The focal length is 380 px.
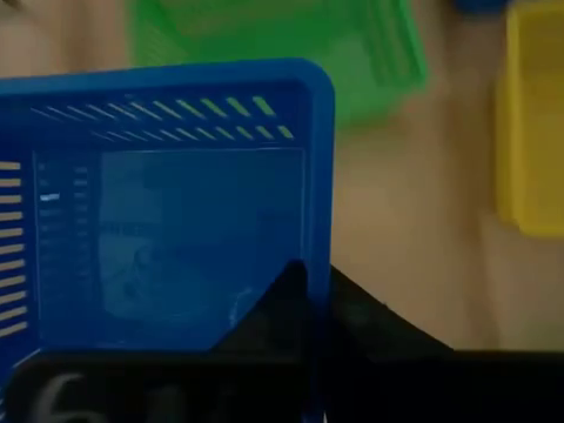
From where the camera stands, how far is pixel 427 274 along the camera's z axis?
0.769 feet

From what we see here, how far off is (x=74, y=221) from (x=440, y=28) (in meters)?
0.251

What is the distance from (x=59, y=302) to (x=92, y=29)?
23.7cm

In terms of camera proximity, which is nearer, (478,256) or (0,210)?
(0,210)

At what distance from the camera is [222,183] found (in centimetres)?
15.7

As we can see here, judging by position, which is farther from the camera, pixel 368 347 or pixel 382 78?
pixel 382 78

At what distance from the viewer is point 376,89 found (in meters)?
0.255

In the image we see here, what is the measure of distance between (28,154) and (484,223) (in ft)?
0.818

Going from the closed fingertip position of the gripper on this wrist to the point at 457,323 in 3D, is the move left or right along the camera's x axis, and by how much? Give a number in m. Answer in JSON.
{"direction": "right", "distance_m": 0.096}

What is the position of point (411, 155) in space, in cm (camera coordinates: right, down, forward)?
(8.4, -3.6, 24.6)

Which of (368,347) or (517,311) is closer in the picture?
(368,347)

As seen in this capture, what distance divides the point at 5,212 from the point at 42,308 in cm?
4.7

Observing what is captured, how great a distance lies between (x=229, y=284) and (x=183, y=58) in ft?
0.658

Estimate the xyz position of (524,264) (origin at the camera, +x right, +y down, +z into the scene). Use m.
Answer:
(0.144, 0.032, 0.226)

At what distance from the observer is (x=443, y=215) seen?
23.8 cm

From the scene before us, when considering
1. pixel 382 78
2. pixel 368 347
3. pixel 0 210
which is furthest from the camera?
pixel 382 78

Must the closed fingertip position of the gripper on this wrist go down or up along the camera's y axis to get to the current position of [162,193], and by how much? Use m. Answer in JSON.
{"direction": "up", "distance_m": 0.028}

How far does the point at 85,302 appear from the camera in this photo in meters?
0.169

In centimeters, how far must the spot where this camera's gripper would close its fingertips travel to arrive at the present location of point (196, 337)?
7.6

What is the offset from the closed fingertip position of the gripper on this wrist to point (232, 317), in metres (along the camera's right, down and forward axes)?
(-0.030, 0.024, 0.048)

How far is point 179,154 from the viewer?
16.0 cm

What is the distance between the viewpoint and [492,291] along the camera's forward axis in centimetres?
22.7

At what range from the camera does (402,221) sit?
242mm

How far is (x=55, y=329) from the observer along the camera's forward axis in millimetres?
172

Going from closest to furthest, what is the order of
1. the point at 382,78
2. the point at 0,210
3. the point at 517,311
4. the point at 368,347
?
the point at 368,347
the point at 0,210
the point at 517,311
the point at 382,78

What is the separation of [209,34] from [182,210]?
18.2 centimetres

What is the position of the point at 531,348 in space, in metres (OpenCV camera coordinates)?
(0.144, 0.079, 0.219)
